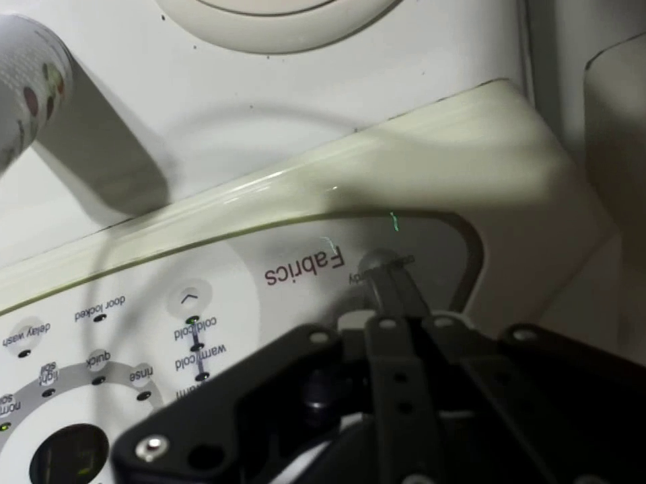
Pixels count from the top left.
i need the depth for point (312, 451)
=> 11.6 cm
what depth is point (86, 461) at
=> 18.2 cm
Depth ordering question: point (303, 288) in front of point (375, 388) relative to the camera? True or false?
=> False
Tell me if point (165, 376) is nearer to the camera than 10 cm. True or false?
=> False
distance from camera to point (640, 135)?
=> 21.7 cm
